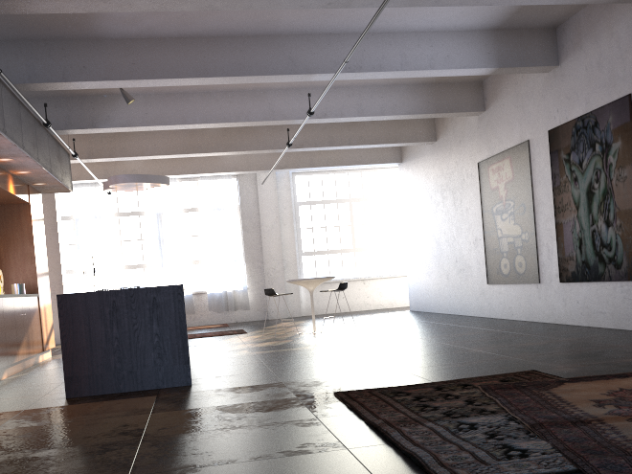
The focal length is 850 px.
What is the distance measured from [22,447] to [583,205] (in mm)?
7748

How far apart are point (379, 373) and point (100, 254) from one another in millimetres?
14968

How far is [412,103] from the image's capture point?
45.9 feet

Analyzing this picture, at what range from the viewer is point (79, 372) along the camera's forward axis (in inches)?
312

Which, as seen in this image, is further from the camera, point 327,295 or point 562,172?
point 327,295

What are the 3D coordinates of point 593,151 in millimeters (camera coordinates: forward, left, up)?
(10428, -3439, 1059)

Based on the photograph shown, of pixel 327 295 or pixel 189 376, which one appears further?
pixel 327 295

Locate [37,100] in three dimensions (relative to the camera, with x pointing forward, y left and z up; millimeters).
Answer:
(13158, 4148, 2030)

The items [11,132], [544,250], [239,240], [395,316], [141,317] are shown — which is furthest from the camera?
[239,240]

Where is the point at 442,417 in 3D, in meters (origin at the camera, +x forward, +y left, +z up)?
(4.92, -0.75, -1.06)

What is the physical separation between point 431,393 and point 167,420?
1868mm

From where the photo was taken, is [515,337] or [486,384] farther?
[515,337]

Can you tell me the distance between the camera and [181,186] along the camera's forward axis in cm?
2192

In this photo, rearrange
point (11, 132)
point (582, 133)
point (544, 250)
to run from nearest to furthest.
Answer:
1. point (11, 132)
2. point (582, 133)
3. point (544, 250)

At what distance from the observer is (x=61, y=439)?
555cm

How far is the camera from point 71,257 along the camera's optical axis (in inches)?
844

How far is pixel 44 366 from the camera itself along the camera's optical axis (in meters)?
12.2

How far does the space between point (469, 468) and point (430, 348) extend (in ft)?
20.4

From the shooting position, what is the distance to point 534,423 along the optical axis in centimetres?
437

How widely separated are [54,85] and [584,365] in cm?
705

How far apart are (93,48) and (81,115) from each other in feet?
9.73

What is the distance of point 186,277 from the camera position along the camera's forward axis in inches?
848

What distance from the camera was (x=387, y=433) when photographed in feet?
14.9
